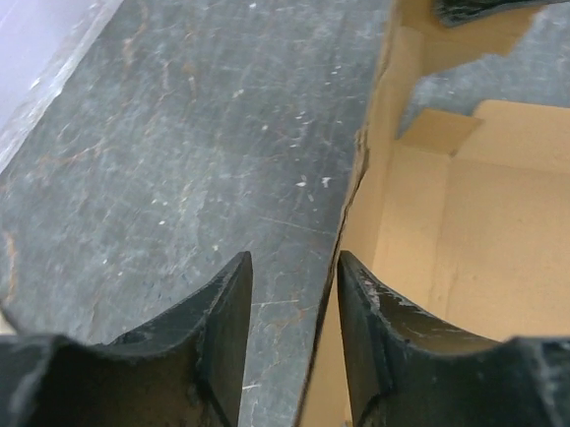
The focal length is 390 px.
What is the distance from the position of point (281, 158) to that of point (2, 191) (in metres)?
0.35

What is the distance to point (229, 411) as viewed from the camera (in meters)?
0.10

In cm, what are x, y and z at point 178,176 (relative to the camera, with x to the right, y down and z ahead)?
(-11.7, -4.1, 42.6)

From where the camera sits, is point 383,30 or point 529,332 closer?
point 529,332

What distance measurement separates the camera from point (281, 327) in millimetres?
376

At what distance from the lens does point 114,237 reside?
0.43m

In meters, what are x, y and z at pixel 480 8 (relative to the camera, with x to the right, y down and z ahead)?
(0.076, -0.079, 0.144)

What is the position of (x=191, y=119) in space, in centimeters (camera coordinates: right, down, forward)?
(-10.5, -10.6, 43.3)

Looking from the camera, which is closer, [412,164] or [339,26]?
[412,164]

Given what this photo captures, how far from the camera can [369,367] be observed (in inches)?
3.09

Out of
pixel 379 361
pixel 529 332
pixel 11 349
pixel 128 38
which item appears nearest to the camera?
pixel 11 349

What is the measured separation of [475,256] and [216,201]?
26.1cm

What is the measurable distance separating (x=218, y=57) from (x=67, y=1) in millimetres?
186

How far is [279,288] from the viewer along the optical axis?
0.38 meters

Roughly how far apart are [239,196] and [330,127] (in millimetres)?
118

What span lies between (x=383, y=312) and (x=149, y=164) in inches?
15.74

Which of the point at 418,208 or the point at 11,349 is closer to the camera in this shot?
the point at 11,349

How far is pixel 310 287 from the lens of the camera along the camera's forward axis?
37.5cm

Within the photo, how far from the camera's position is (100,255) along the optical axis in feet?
1.42

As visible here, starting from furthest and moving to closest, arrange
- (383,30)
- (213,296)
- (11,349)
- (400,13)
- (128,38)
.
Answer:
(128,38)
(383,30)
(400,13)
(213,296)
(11,349)

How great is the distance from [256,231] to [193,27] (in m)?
0.26

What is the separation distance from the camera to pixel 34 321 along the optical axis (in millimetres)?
439

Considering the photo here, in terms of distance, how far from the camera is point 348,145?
0.39 m
